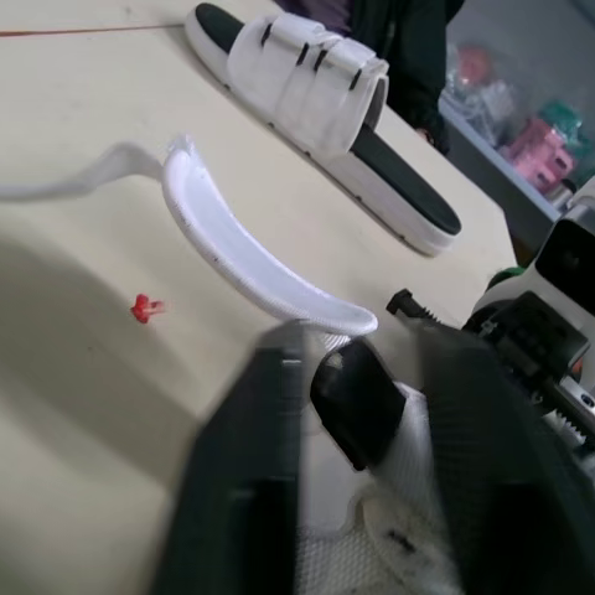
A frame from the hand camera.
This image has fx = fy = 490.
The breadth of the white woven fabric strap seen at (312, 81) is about 8 centimetres.
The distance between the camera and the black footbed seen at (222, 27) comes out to 36 centimetres.
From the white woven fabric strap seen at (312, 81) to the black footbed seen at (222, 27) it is 9 centimetres.
